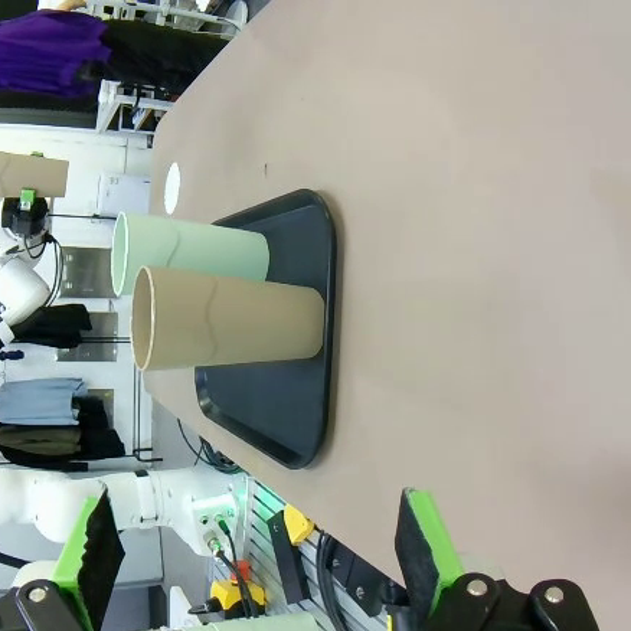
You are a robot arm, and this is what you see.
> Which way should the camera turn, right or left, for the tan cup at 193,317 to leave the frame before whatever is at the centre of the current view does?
right
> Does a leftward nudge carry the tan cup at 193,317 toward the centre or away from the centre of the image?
away from the centre
